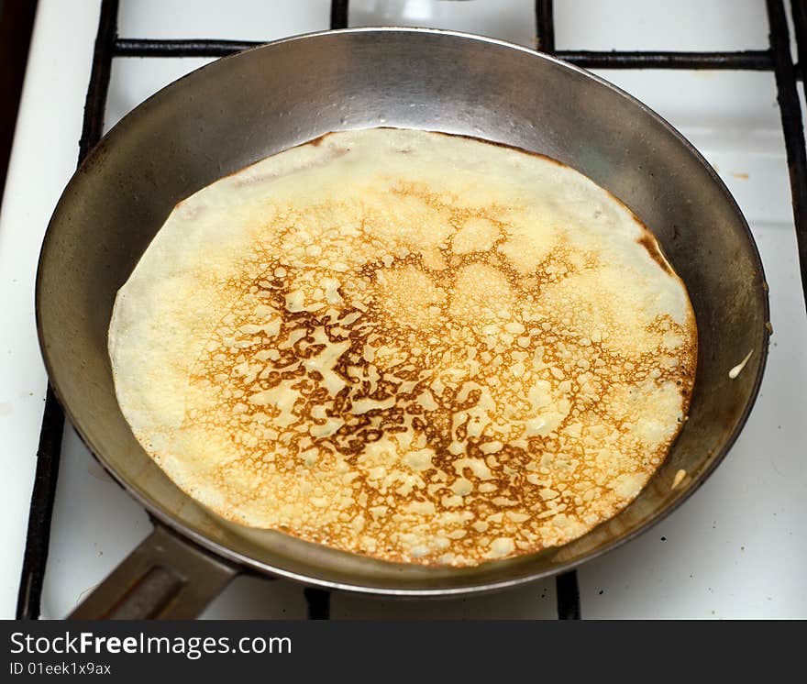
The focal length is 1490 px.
### What would you say the width of the pancake at [407, 348] is?
Around 21.2 cm, I'd say.

### What's the actual width across the pan handle?
2.4 cm, roughly.

### Who's farther from the camera here, the pancake at [407, 348] or the pan rim?
Looks like the pancake.

### Do you know how wide the pan rim is?
I'd say 21.2 cm.

### How far is the pan rim at [464, 587] located from the pancake at [407, 348]?
approx 12.1 cm

### depth from camera for the pan handle
Estimated at 44.2 cm.

